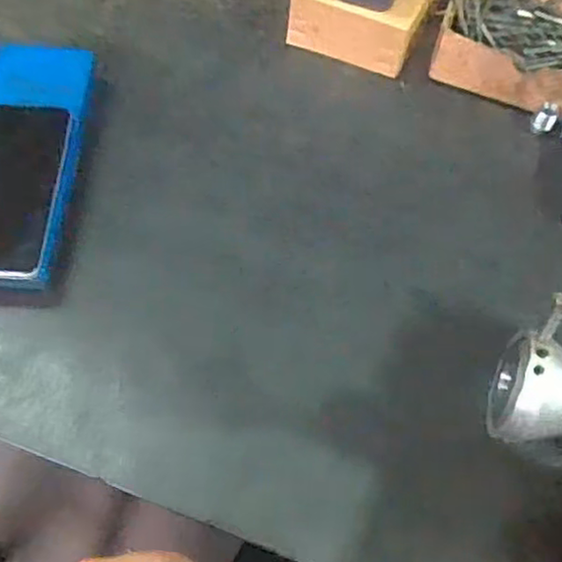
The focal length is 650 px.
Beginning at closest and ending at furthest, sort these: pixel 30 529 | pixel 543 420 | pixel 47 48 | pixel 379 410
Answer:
1. pixel 543 420
2. pixel 379 410
3. pixel 47 48
4. pixel 30 529

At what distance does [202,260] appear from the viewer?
0.529 meters

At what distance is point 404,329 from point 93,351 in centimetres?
23.5

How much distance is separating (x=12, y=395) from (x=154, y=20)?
41.0 cm

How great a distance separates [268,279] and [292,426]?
0.122m

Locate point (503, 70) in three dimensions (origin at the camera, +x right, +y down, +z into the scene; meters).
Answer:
(0.200, -0.189, 0.628)

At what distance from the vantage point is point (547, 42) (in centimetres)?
66.0

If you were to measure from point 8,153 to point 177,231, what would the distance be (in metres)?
0.146

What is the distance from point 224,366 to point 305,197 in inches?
6.82

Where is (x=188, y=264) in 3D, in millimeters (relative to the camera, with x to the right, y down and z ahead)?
(-76, -13, 524)

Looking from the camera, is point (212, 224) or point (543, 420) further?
point (212, 224)

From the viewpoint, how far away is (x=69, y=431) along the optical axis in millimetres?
448

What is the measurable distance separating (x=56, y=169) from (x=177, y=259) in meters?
0.121

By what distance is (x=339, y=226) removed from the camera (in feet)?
1.842

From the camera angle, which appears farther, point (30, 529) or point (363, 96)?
point (30, 529)

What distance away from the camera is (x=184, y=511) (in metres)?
0.435

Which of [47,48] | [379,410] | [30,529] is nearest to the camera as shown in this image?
[379,410]

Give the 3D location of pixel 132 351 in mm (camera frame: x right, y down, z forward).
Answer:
(-112, 53, 480)

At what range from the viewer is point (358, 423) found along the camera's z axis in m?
0.479

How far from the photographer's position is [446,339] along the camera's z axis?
1.604 feet

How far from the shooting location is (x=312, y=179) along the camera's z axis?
59.5 cm

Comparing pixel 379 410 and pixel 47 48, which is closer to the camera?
pixel 379 410

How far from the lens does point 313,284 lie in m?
0.531
